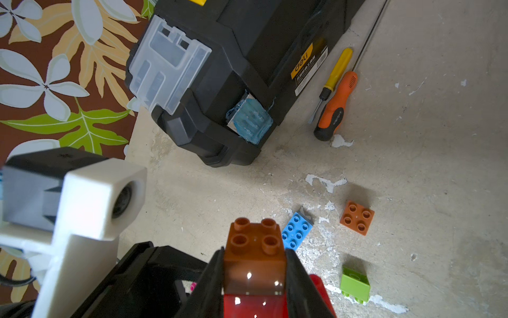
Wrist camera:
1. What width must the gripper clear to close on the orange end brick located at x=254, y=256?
Approx. 3.0 cm.
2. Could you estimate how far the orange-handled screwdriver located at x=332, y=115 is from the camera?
Approx. 26.9 cm.
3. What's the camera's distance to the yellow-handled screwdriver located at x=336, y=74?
Approx. 29.3 cm.
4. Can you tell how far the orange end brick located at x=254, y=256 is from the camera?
Approx. 8.7 cm.
